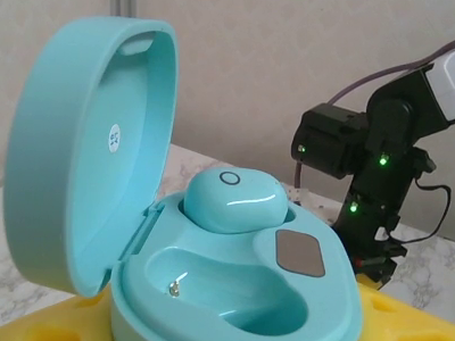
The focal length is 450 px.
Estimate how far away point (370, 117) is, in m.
0.41
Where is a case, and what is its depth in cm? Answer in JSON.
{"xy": [234, 299], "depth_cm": 7.9}
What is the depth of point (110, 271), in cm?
8.3
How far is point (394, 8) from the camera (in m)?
0.64
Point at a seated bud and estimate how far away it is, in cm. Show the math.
Position in the image: (232, 199)
Endpoints: (183, 200), (287, 200)
Size in pixels = 287 - 183 = 104 px
Real size ~ 2.2 cm
Distance from the camera = focal length * real size / size in pixels = 450 * 2.2 / 104 = 9.5 cm
